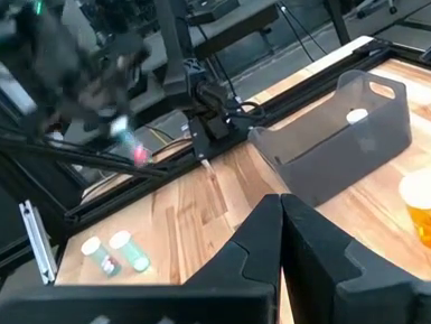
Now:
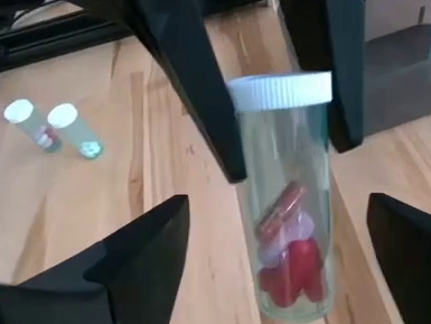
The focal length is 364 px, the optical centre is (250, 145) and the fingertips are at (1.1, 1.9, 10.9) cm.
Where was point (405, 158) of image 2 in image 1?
[358, 205]
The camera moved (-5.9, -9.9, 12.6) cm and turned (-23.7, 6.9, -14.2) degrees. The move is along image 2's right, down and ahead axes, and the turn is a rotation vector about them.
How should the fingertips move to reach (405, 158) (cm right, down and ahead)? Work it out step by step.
Match in image 1: (358, 205)
Lens distortion: small
Corrected for the turn = (358, 205) rotated by (23.7, -6.9, 14.2) degrees = (313, 73)
Parallax in x = 313 - 405 = -92 px
Pixels from centre = 313 - 250 = 63 px
Depth = (focal length * move right - pixels from centre * move ahead) / parallax = (364 * (-5.9) - 63 * 12.6) / (-92) = (-2147.6 - 793.8) / (-92) = -2941.4 / (-92) = 32.0 cm
Right of the camera = (x - centre x) * depth / focal length = (405 - 250) * 32.0 / 364 = 13.6 cm
Down from the camera = (y - centre y) * depth / focal length = (158 - 145) * 32.0 / 364 = 1.1 cm
Offset = (right, down, depth) - fingertips = (13.6, 1.1, 32.0) - (1.1, 1.9, 10.9) = (12.5, -0.8, 21.1) cm
If I closed now, would that point be between the fingertips? no
